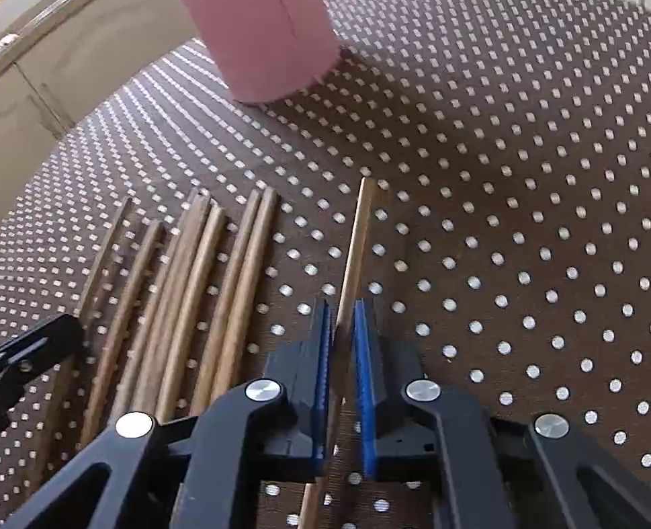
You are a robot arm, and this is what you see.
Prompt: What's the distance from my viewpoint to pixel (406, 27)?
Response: Roughly 0.240 m

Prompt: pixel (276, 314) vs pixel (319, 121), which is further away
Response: Pixel (319, 121)

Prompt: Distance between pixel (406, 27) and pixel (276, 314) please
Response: Roughly 0.208 m

